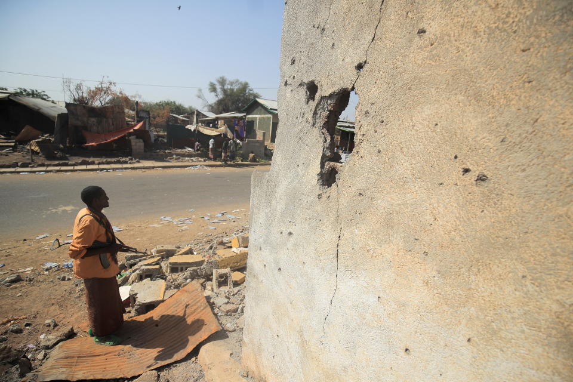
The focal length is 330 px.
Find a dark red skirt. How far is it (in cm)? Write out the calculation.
Pixel: (104, 305)
Endpoints: (99, 278), (108, 333)
Span in the image = √((108 - 99)² + (333 - 278)²) = 56 px
Actual span ≈ 55.4 cm
Distance = focal length × actual span / span in the image = 330 × 55.4 / 56 = 326.5 cm
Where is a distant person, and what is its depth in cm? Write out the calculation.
Pixel: (98, 265)
Endpoints: (88, 187), (107, 344)
Span in the image = √((107 - 88)² + (344 - 187)²) = 158 px
Actual span ≈ 154.0 cm
Distance = focal length × actual span / span in the image = 330 × 154.0 / 158 = 321.6 cm
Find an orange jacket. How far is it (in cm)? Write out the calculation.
Pixel: (86, 241)
Endpoints: (82, 208), (95, 277)
Span in the image = √((95 - 82)² + (277 - 208)²) = 70 px
Actual span ≈ 65.5 cm
Distance = focal length × actual span / span in the image = 330 × 65.5 / 70 = 308.8 cm
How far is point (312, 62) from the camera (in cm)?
220.0
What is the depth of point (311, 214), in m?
2.182
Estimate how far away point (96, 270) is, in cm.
318.8
